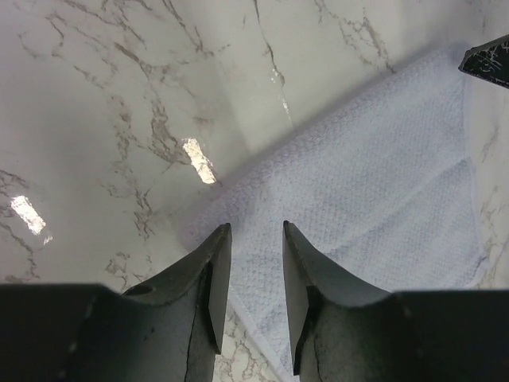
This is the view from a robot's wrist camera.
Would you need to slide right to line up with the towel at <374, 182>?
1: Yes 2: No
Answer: 1
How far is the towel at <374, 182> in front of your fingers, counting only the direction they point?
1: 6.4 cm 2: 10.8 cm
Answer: 1
